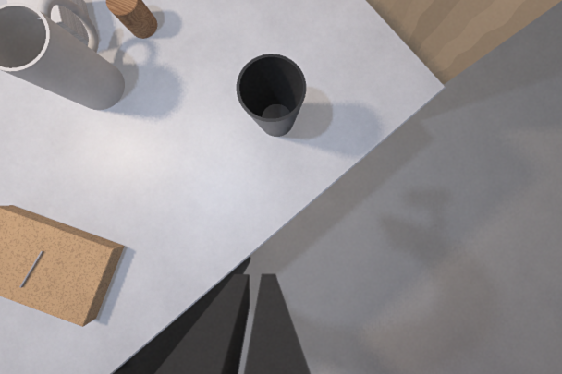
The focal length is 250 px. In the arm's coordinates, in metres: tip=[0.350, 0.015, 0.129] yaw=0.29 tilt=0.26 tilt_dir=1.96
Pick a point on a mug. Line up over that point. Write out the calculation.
Mug: at (58, 55)
Spot straight below the gripper: (277, 228)
Offset right in the picture ≈ -0.208 m
Offset up in the picture ≈ 0.178 m
Picture right, in the arm's axes = (cos(yaw), sin(yaw)) = (cos(0.29), sin(0.29)) = (0.958, 0.286)
Picture up, in the arm's axes = (-sin(yaw), cos(yaw)) = (-0.286, 0.958)
Move = offset right × picture right + offset up × picture up = -0.208 × (0.958, 0.286) + 0.178 × (-0.286, 0.958) = (-0.250, 0.111) m
New position = tip + move = (0.350, 0.015) + (-0.250, 0.111) = (0.100, 0.126) m
Length of the move = √((-0.250)² + 0.111²) = 0.274 m
Lined up before moving (within 0.02 m)? 0.274 ≥ 0.02, so no
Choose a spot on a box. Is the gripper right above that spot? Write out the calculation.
Box: at (60, 269)
Spot straight below the gripper: (277, 228)
Offset right in the picture ≈ -0.259 m
Offset up in the picture ≈ -0.045 m
Picture right, in the arm's axes = (cos(yaw), sin(yaw)) = (cos(0.29), sin(0.29)) = (0.958, 0.286)
Picture up, in the arm's axes = (-sin(yaw), cos(yaw)) = (-0.286, 0.958)
Move = offset right × picture right + offset up × picture up = -0.259 × (0.958, 0.286) + (-0.045) × (-0.286, 0.958) = (-0.235, -0.117) m
New position = tip + move = (0.350, 0.015) + (-0.235, -0.117) = (0.115, -0.102) m
Length of the move = √((-0.235)² + (-0.117)²) = 0.263 m
Lined up (within 0.02 m)? 0.263 ≥ 0.02, so no
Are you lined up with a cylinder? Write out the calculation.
Cylinder: at (131, 11)
Spot straight below the gripper: (277, 228)
Offset right in the picture ≈ -0.172 m
Offset up in the picture ≈ 0.261 m
Picture right, in the arm's axes = (cos(yaw), sin(yaw)) = (cos(0.29), sin(0.29)) = (0.958, 0.286)
Picture up, in the arm's axes = (-sin(yaw), cos(yaw)) = (-0.286, 0.958)
Move = offset right × picture right + offset up × picture up = -0.172 × (0.958, 0.286) + 0.261 × (-0.286, 0.958) = (-0.239, 0.201) m
New position = tip + move = (0.350, 0.015) + (-0.239, 0.201) = (0.111, 0.216) m
Length of the move = √((-0.239)² + 0.201²) = 0.312 m
Lined up (within 0.02 m)? 0.312 ≥ 0.02, so no
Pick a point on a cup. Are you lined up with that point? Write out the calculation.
Cup: at (272, 92)
Spot straight below the gripper: (277, 228)
Offset right in the picture ≈ -0.006 m
Offset up in the picture ≈ 0.167 m
Picture right, in the arm's axes = (cos(yaw), sin(yaw)) = (cos(0.29), sin(0.29)) = (0.958, 0.286)
Picture up, in the arm's axes = (-sin(yaw), cos(yaw)) = (-0.286, 0.958)
Move = offset right × picture right + offset up × picture up = -0.006 × (0.958, 0.286) + 0.167 × (-0.286, 0.958) = (-0.054, 0.158) m
New position = tip + move = (0.350, 0.015) + (-0.054, 0.158) = (0.296, 0.173) m
Length of the move = √((-0.054)² + 0.158²) = 0.167 m
Lined up (within 0.02 m)? 0.167 ≥ 0.02, so no
